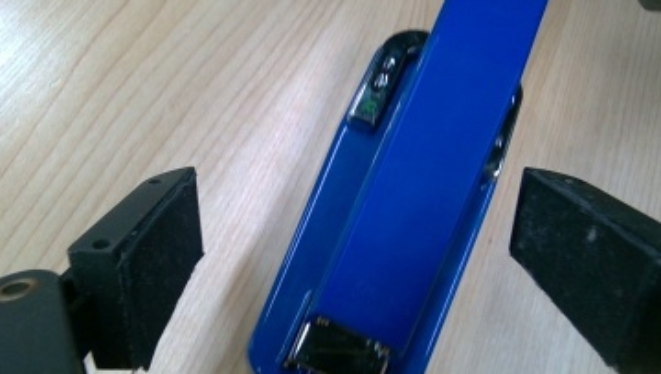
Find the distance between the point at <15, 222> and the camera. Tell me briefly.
13.1 centimeters.
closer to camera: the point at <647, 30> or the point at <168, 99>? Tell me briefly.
The point at <168, 99> is nearer the lens.
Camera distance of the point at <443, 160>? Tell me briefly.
That's 9.5 centimeters.
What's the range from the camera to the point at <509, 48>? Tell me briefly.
9.8 centimeters, roughly.
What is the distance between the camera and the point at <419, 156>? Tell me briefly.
Roughly 9.6 centimeters from the viewpoint.
